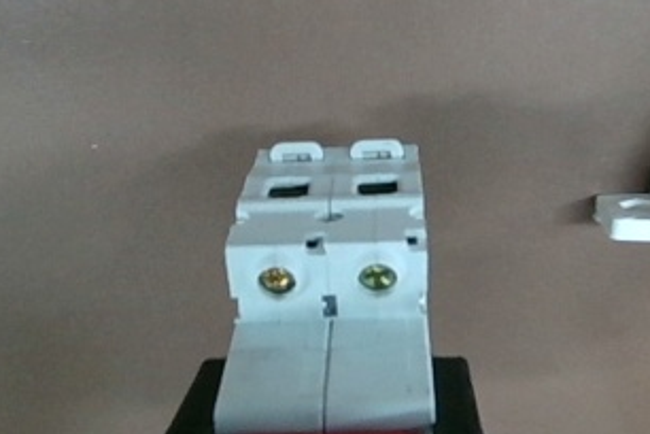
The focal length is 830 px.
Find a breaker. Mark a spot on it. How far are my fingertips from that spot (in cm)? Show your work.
Where the fingertips would meet: at (333, 401), depth ≈ 16.4 cm
Breaker: at (323, 418), depth ≈ 13.2 cm
Forward = object depth − fingertip depth = 13.2 − 16.4 = -3.2 cm
Right of the fingertips ≈ 0.1 cm
Down from the fingertips ≈ -0.9 cm
Distance = √(forward² + right² + down²) = √((-3.2)² + 0.1² + (-0.9)²) = 3.3 cm
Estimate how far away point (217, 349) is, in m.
0.24
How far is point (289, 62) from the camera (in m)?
0.21
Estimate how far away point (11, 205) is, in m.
0.23
